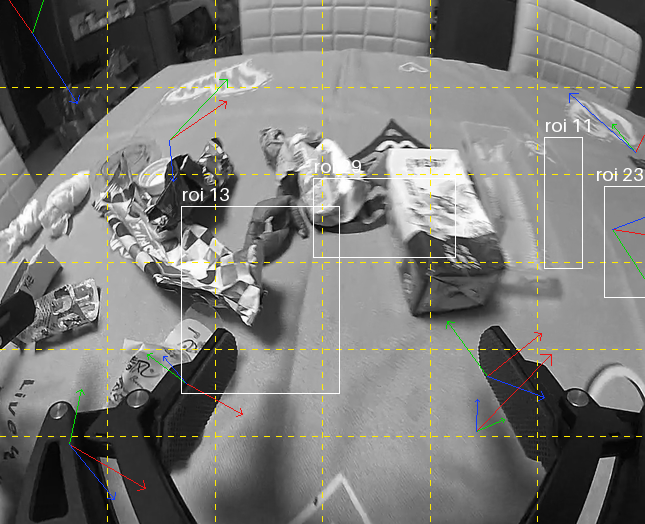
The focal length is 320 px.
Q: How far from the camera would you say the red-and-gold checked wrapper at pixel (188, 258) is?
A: Approximately 19.5 centimeters.
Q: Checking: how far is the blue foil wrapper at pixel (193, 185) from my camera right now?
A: Approximately 19.4 centimeters.
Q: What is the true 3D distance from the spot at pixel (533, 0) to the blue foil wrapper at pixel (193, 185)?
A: Approximately 74.2 centimeters.
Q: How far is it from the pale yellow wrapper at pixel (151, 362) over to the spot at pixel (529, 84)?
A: Approximately 59.7 centimeters.
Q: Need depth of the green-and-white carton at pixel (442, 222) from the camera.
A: Approximately 16.1 centimeters.
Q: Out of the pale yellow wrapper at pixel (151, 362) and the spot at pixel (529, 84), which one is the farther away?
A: The spot at pixel (529, 84).
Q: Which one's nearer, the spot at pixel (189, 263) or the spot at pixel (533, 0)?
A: The spot at pixel (189, 263).
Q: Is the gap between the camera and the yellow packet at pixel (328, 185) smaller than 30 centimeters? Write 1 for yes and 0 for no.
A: 1
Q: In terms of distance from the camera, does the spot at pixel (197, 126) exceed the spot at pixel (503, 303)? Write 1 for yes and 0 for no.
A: 1
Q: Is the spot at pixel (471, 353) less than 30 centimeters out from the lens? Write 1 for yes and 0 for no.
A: 1
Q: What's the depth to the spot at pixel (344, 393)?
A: Approximately 14.5 centimeters.
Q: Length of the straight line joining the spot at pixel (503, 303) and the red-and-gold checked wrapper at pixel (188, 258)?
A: Approximately 19.7 centimeters.
